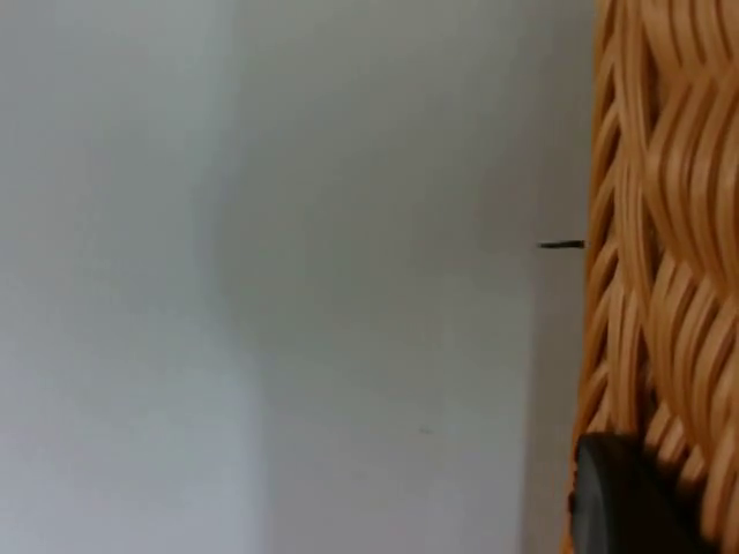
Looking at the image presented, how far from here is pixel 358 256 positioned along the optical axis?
15.7cm

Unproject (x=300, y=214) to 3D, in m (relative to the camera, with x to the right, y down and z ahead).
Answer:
(-0.015, -0.016, 0.149)

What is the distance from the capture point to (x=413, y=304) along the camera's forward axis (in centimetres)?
16.5

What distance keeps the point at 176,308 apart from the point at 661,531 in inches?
3.85

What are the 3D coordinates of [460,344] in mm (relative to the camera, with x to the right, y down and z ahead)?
(21, 13, 173)

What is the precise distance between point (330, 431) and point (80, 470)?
0.05m

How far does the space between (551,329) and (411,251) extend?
0.150 feet

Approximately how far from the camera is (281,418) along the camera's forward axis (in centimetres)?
16.1

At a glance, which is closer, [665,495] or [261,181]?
[665,495]

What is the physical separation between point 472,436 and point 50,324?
103 mm

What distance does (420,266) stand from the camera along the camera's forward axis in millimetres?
163

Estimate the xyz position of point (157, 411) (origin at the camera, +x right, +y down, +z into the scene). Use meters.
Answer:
(-0.046, 0.026, 0.151)

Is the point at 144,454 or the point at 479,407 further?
the point at 479,407

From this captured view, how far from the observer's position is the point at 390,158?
0.15 m

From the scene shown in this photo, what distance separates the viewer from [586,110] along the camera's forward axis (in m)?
0.17

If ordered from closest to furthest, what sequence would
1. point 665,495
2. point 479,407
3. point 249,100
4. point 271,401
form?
point 665,495, point 249,100, point 271,401, point 479,407

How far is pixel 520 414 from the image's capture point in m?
0.18

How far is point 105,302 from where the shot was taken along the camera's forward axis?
141mm

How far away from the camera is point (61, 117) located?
0.421ft

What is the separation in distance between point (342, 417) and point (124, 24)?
0.310 feet

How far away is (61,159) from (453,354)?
0.315 ft

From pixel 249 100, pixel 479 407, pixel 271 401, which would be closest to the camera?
pixel 249 100
